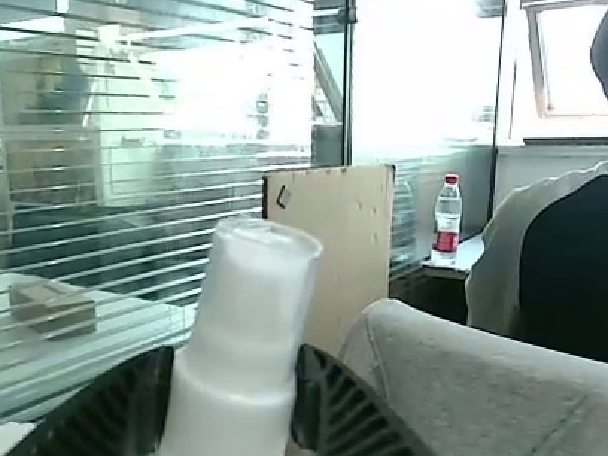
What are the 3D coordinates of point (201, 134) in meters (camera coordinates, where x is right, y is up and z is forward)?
(-0.170, 0.155, 1.118)

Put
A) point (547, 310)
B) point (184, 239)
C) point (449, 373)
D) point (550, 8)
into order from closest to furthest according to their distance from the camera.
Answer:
point (449, 373) → point (547, 310) → point (184, 239) → point (550, 8)

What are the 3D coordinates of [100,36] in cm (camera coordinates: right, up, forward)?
(-27.7, 26.0, 91.5)

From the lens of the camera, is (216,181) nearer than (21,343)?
No

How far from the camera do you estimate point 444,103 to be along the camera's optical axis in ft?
6.992

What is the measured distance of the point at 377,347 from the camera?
1.857 feet

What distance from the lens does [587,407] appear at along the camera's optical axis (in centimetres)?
48.0

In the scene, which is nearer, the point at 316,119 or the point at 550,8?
the point at 316,119

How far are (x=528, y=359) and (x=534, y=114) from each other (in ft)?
7.656

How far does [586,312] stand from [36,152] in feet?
2.218

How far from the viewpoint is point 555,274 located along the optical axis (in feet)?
2.577

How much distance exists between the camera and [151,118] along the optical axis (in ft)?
3.311

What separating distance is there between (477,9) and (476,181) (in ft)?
1.851

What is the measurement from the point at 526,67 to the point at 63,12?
7.163 ft

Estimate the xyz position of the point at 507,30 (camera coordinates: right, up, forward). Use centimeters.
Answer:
(75.0, 72.9, 263.5)

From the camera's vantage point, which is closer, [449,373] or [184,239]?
[449,373]

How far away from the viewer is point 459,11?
2163 millimetres

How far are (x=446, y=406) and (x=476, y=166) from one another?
1999 millimetres

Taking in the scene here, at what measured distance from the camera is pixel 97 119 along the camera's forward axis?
0.918 metres

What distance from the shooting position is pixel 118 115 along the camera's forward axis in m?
0.952

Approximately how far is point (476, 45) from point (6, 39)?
182.7 cm

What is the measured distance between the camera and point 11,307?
0.812 m

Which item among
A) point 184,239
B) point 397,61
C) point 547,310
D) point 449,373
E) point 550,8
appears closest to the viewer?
point 449,373
